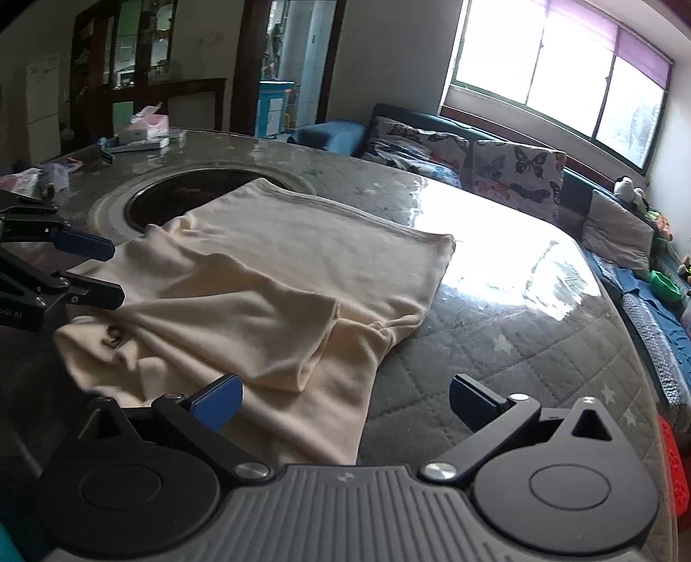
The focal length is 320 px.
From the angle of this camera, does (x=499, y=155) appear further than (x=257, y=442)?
Yes

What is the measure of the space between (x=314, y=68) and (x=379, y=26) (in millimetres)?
2516

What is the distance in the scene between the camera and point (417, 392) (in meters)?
0.200

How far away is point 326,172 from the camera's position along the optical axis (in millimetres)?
509

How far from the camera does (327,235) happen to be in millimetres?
327

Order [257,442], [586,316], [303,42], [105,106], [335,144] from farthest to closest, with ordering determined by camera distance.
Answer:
1. [303,42]
2. [105,106]
3. [335,144]
4. [586,316]
5. [257,442]

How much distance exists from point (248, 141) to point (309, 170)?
23.4 centimetres

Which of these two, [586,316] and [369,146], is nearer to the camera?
[586,316]

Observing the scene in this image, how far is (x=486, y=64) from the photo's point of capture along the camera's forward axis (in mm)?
1940

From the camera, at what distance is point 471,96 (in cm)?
205.4

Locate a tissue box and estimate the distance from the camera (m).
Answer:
[145,128], 0.533 m

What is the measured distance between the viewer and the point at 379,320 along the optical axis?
0.232 m

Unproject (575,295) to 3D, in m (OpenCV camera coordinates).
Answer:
(0.303, -0.006, 0.348)

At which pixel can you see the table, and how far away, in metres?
(497, 346), 0.248 metres

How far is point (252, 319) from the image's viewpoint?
0.198m

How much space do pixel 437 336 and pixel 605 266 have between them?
1.765 meters

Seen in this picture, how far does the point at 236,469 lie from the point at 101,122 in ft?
13.502

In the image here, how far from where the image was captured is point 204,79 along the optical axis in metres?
1.863

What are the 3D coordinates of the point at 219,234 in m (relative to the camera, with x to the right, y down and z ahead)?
(-0.127, -0.066, 0.300)
